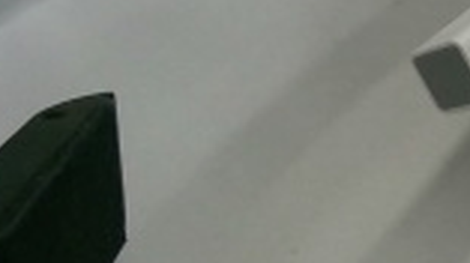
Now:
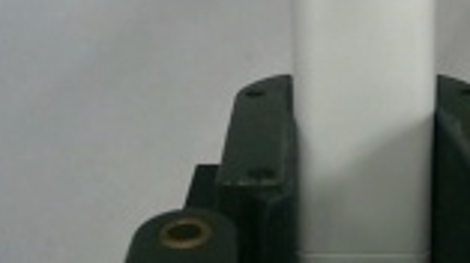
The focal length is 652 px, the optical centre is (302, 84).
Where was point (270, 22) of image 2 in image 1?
[351, 14]
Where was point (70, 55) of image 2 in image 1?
[195, 31]
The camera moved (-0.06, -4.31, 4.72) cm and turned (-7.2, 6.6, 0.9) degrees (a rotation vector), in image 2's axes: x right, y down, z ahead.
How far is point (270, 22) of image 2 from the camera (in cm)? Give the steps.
Match in image 1: (351, 14)
Lens distortion: small
Corrected for the turn = (351, 14) rotated by (7.2, -6.6, -0.9) degrees = (274, -71)
Shift in y = -71 - 22 = -93 px
Pixels from centre = -71 - 84 = -155 px
Depth = (focal length * move down - pixels from centre * move ahead) / shift = (652 * (-4.31) - (-155) * 4.72) / (-93) = (-2810.12 - (-731.6)) / (-93) = -2078.52 / (-93) = 22.3 cm
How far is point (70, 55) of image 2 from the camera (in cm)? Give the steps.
Match in image 1: (195, 31)
Lens distortion: small
Corrected for the turn = (195, 31) rotated by (7.2, -6.6, -0.9) degrees = (112, -53)
Shift in y = -53 - 55 = -108 px
Pixels from centre = -53 - 84 = -137 px
Depth = (focal length * move down - pixels from centre * move ahead) / shift = (652 * (-4.31) - (-137) * 4.72) / (-108) = (-2810.12 - (-646.64)) / (-108) = -2163.48 / (-108) = 20.0 cm
